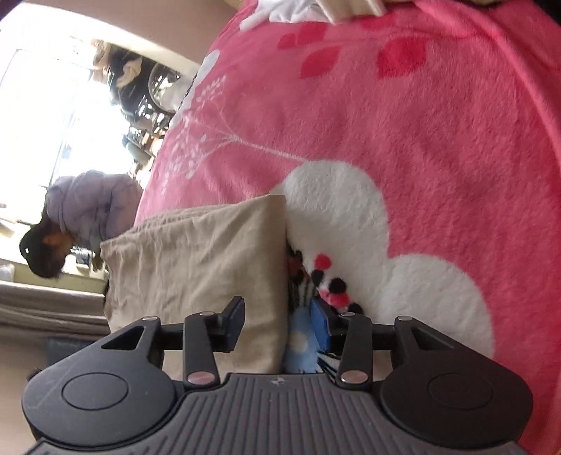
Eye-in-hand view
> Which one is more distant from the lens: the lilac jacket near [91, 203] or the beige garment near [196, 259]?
lilac jacket
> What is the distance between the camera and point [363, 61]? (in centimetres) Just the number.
16.4
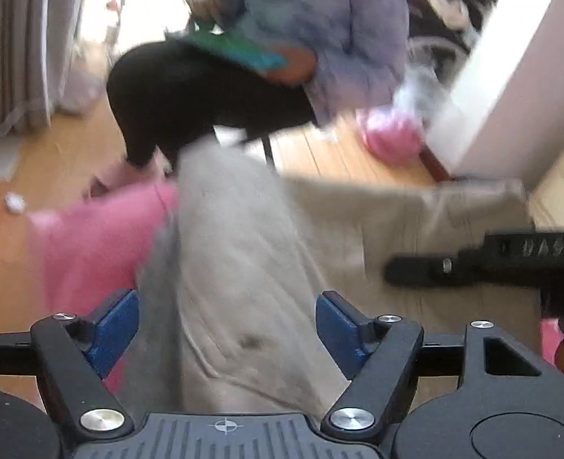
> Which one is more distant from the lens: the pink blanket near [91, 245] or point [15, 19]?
point [15, 19]
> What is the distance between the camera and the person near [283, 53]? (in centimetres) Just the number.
75.1
